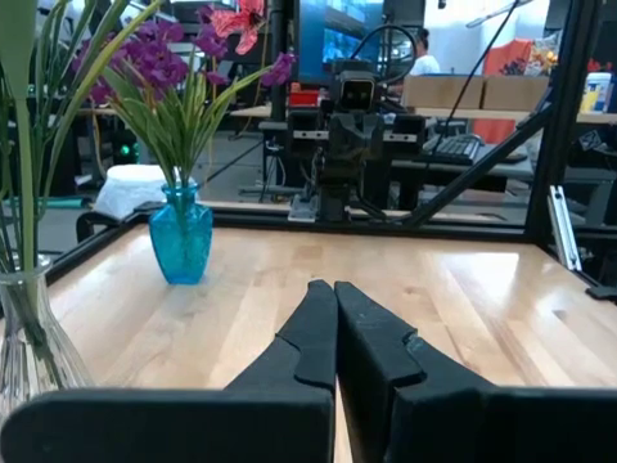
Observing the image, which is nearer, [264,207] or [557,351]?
[557,351]

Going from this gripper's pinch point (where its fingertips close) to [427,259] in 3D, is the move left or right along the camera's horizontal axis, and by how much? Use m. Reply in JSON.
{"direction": "right", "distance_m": 0.180}

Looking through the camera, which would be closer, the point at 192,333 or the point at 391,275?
the point at 192,333

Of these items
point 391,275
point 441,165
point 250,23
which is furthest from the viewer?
point 441,165

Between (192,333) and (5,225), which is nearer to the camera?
(5,225)

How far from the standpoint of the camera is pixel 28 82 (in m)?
0.190

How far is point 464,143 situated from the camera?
1344 mm

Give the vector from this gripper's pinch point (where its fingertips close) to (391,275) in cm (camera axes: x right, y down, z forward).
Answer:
(11.1, 4.3, 48.7)

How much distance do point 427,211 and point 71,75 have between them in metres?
0.631

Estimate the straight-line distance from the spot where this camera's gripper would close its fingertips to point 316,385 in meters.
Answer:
0.051

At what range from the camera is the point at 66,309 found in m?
0.465

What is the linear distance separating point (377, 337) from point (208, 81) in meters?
0.438

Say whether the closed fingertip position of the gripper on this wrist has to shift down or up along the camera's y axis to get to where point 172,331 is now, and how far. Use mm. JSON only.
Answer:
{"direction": "down", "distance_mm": 86}

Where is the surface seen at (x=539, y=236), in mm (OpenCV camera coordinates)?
(402, 8, 738)

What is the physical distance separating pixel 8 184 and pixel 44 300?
0.076 meters

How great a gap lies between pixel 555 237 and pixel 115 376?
0.667 metres

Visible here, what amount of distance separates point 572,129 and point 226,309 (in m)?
0.614

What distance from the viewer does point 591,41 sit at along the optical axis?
2.100ft

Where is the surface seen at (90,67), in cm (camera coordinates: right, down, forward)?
(-11.4, -8.6, 21.3)

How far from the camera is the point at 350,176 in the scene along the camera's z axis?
2.404ft

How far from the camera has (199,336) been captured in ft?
1.403

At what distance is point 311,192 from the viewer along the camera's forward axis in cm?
87.7

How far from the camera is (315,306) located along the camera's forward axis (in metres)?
0.088

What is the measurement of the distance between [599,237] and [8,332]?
0.844m

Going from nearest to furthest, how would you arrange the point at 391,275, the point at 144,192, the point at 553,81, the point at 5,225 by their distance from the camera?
1. the point at 5,225
2. the point at 391,275
3. the point at 553,81
4. the point at 144,192

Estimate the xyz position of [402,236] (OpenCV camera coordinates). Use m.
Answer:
(0.170, 0.008, 0.759)

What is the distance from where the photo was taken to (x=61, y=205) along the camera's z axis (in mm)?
3608
